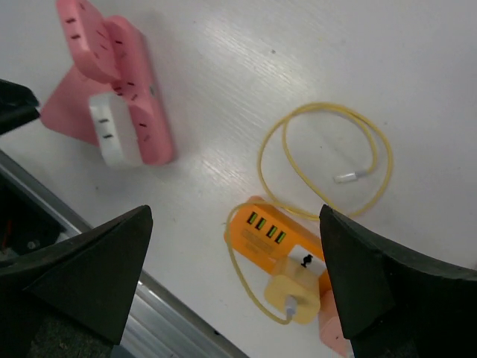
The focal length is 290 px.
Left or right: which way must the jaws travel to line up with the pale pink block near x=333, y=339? right
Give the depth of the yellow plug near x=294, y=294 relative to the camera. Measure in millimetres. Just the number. 231
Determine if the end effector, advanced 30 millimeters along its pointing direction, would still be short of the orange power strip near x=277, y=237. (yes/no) yes
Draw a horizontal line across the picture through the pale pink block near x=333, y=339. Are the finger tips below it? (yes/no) no
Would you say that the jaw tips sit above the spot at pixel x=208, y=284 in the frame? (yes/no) yes
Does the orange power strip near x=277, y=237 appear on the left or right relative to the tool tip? right
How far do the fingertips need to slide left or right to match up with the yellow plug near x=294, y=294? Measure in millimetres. 45 to the right
